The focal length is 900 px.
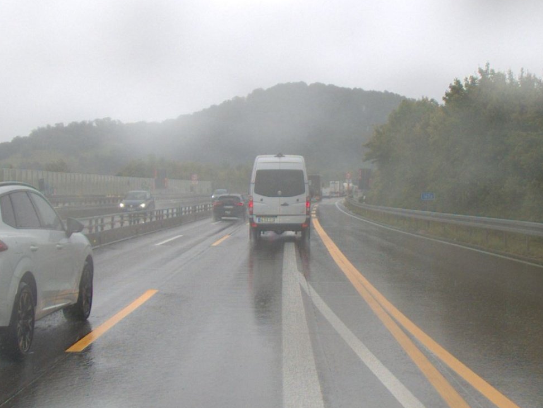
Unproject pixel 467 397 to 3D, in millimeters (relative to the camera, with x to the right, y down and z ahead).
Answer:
(1441, 1351, 6624)

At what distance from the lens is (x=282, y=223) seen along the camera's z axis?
27.9 meters

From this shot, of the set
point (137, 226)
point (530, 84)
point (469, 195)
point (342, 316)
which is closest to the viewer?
point (342, 316)

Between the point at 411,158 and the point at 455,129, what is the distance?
86.9ft

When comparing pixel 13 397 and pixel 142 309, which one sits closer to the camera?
pixel 13 397

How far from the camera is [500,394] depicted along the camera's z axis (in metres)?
6.84

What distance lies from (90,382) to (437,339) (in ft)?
12.5

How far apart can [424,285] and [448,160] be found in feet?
48.2

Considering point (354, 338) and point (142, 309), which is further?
point (142, 309)

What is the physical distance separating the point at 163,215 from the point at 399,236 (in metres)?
10.0

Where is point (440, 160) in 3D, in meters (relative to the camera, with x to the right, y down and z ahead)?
(9.78, -2.40, 51.96)

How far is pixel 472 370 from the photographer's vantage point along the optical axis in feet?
25.3

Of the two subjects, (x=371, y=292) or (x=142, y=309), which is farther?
(x=371, y=292)

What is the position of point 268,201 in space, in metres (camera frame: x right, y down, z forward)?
(-0.10, -0.08, 27.85)

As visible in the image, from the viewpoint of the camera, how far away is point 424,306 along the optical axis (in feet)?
120

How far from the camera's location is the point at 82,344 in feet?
29.5

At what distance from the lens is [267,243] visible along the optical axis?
2790cm

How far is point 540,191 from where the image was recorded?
32.8 meters

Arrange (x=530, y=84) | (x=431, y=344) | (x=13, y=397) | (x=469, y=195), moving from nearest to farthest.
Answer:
1. (x=13, y=397)
2. (x=431, y=344)
3. (x=530, y=84)
4. (x=469, y=195)

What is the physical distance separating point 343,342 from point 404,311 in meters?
2.77

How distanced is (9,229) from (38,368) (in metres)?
1.14

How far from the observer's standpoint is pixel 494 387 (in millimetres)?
7087

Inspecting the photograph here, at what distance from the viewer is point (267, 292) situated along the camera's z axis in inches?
1095
